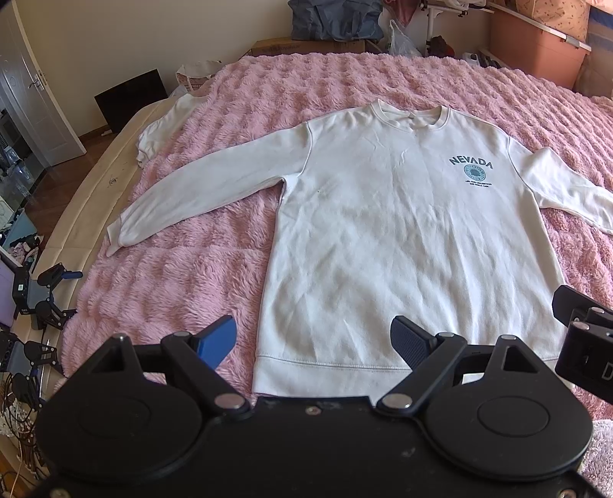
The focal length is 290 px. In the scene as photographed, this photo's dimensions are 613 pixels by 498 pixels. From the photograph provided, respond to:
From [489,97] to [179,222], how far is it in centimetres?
88.4

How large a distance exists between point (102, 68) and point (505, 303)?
2715 mm

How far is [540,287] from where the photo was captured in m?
0.340

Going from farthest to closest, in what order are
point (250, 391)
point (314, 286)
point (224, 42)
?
point (224, 42) → point (314, 286) → point (250, 391)

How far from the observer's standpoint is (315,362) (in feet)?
1.077

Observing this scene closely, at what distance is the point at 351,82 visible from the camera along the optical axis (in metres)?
0.698

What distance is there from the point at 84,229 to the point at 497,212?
0.977 meters

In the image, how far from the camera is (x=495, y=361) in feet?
0.241

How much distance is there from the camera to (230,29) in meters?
1.385

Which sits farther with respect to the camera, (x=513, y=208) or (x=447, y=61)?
(x=447, y=61)

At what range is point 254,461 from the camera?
0.042m

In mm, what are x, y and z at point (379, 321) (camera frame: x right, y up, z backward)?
(81, -91, -347)

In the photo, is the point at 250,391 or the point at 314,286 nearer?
the point at 250,391

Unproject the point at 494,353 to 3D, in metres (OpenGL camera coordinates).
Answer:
(0.061, -0.035, -0.079)

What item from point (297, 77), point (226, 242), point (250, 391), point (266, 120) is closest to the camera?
point (250, 391)

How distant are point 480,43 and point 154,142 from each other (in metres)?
1.901

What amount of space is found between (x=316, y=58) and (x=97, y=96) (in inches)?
79.96

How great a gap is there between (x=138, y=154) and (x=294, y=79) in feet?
1.716

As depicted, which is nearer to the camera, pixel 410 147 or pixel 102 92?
pixel 410 147

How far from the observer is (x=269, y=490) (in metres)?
0.036

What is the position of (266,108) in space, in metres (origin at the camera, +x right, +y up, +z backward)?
(-0.127, 0.359, -0.659)

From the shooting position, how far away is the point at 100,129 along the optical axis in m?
1.952

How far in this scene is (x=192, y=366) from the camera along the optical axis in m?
0.073
